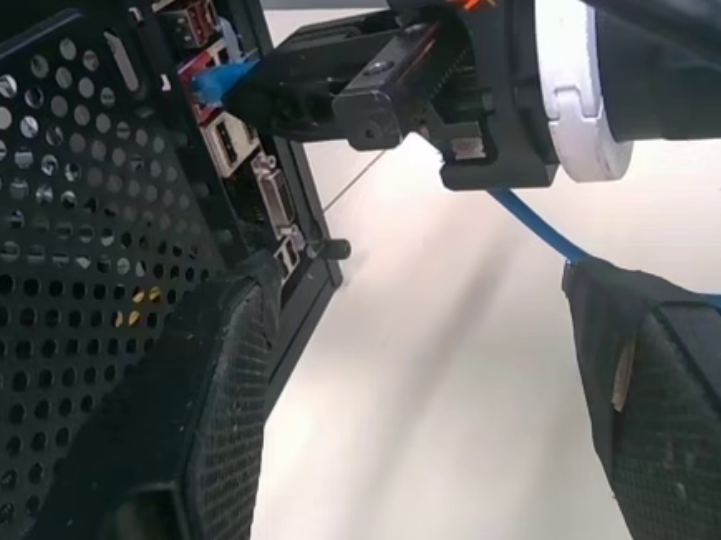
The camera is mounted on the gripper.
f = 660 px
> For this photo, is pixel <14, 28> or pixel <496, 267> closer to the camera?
Pixel <14, 28>.
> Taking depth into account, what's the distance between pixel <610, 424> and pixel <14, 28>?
6 inches.
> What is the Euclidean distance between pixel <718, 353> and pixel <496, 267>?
9 inches.
